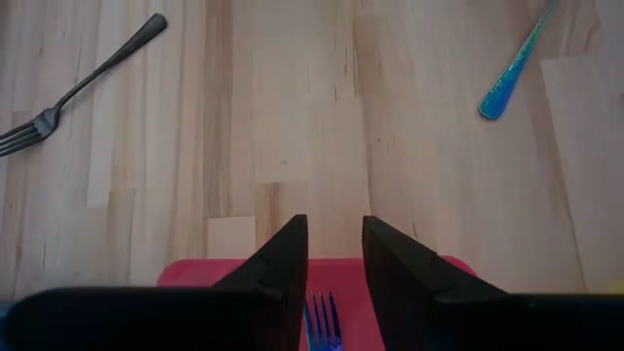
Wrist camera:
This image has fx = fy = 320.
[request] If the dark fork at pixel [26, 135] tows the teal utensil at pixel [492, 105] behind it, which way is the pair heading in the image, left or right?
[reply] left
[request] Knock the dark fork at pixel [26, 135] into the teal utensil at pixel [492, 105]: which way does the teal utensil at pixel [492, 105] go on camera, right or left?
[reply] right
